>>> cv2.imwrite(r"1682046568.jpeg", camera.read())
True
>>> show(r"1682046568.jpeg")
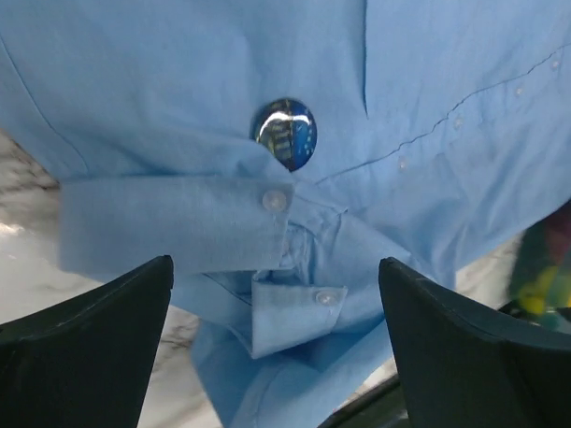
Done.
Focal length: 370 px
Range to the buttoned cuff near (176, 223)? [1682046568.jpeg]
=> Around 16.7 cm.
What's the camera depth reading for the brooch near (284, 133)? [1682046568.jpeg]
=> I'd say 21.5 cm.
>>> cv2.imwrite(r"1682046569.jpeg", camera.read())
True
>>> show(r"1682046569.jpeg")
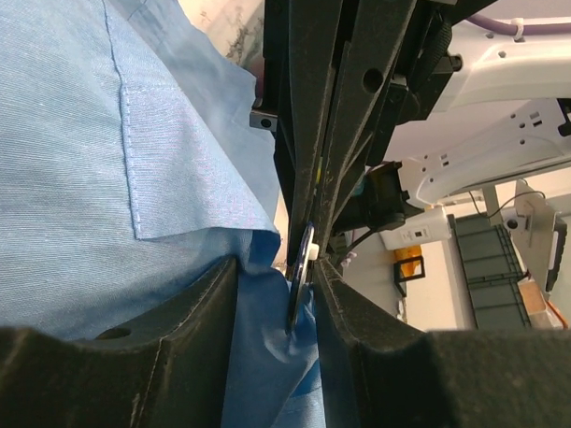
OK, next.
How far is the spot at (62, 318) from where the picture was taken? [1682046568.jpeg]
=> Roughly 8.5 cm from the viewpoint.
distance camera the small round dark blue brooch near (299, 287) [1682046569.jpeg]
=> 13.7 cm, roughly.
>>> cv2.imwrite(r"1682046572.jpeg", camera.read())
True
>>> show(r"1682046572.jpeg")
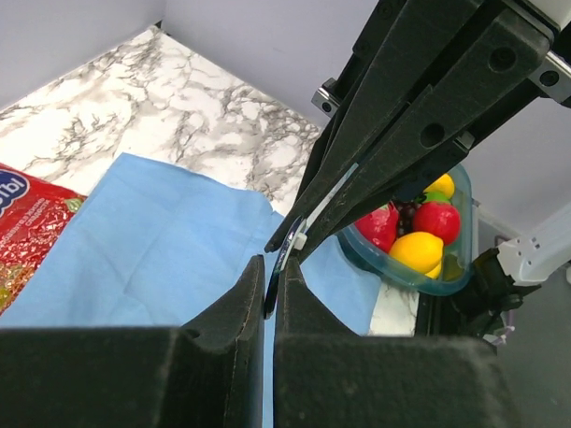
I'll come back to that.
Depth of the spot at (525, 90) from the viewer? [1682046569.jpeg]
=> Its depth is about 30.4 cm.
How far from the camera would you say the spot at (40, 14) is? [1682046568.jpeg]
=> It's roughly 13.8 cm from the lens.
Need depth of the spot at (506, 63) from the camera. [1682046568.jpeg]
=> That's 31.8 cm.
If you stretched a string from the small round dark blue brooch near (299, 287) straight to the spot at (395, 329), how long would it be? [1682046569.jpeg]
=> approx 6.4 cm
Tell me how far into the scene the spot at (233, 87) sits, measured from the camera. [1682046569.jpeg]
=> 38.1 cm, roughly.
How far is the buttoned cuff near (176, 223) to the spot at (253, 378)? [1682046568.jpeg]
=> They're about 11.9 cm apart.
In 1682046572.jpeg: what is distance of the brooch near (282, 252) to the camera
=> Somewhere near 14.5 cm.
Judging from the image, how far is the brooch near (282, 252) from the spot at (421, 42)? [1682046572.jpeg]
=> roughly 9.3 cm
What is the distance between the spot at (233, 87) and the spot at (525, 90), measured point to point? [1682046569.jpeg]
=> Approximately 26.9 cm.
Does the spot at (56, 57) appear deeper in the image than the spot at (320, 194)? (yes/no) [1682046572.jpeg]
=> yes
